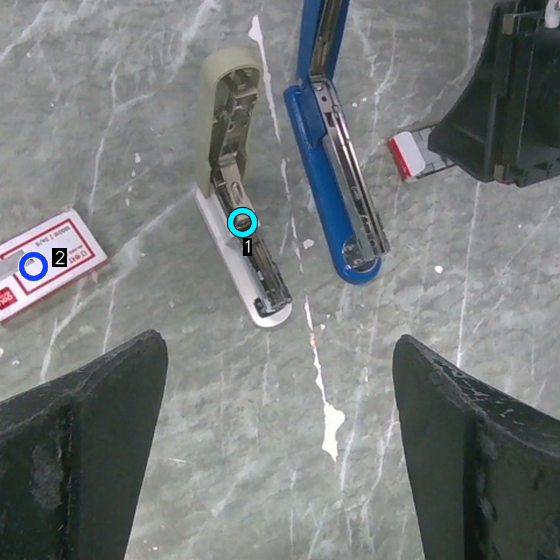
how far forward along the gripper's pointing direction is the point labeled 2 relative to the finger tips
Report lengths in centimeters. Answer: 10.3 centimetres.
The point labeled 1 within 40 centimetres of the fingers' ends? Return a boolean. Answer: True
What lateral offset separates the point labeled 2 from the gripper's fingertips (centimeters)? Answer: 14.5 centimetres left.
